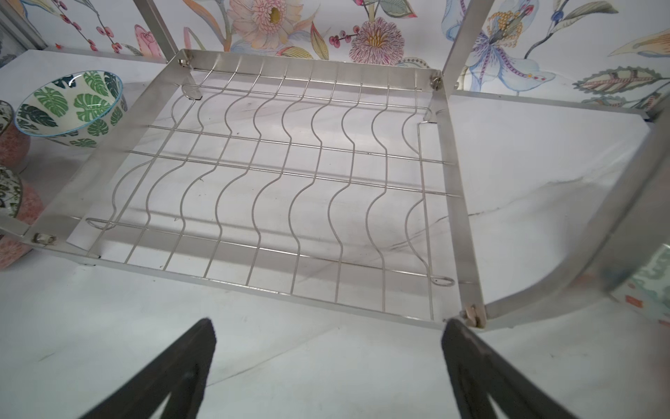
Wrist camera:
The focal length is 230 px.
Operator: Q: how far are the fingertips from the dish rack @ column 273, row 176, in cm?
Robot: 21.2
